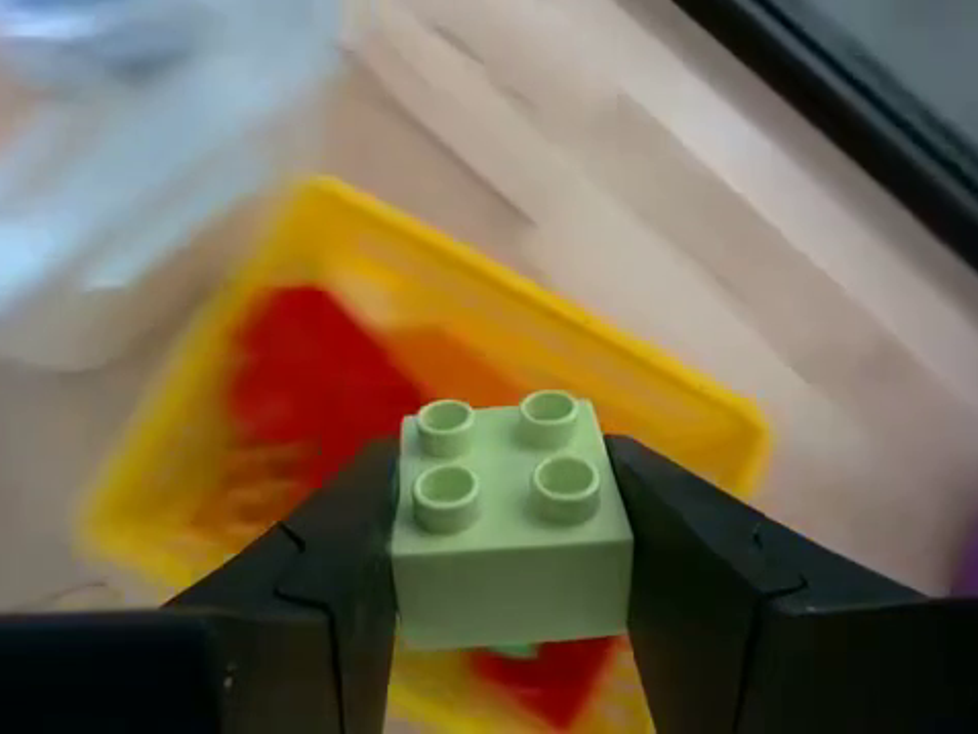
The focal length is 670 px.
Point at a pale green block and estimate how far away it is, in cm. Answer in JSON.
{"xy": [515, 581], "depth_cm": 8.8}
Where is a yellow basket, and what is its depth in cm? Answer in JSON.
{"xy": [409, 281], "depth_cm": 20.5}
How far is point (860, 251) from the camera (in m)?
0.276
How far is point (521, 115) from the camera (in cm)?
26.8
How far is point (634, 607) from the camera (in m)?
0.088
